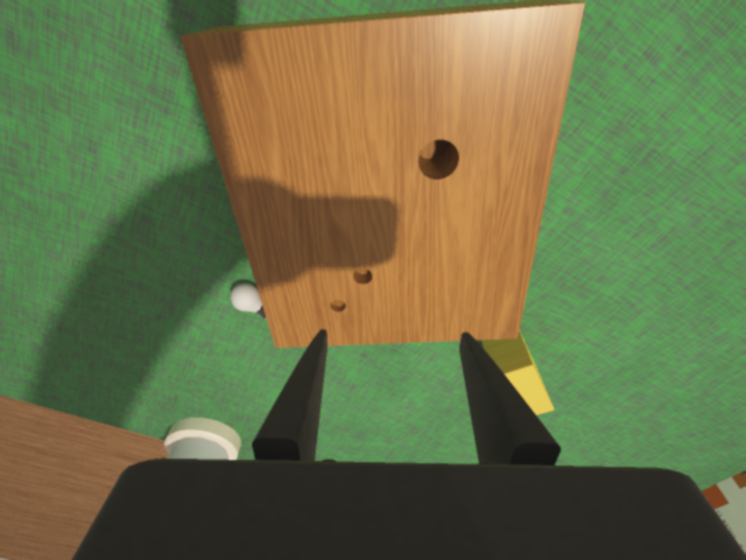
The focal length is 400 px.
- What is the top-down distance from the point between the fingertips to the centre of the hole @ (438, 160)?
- 3.7 cm
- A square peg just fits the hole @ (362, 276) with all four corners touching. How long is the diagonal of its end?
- 1.4 cm
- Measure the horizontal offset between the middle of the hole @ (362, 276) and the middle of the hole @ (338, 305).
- 3.3 cm
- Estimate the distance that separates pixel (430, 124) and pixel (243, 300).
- 21.9 cm
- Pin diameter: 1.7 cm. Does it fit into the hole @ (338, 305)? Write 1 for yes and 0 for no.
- 0
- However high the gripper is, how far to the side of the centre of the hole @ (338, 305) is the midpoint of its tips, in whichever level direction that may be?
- 9.5 cm
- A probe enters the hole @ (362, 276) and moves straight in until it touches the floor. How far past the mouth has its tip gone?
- 1.3 cm
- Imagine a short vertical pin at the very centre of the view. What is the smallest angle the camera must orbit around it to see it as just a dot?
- 36°
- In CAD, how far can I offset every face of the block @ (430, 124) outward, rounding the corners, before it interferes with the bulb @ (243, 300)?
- 1.5 cm
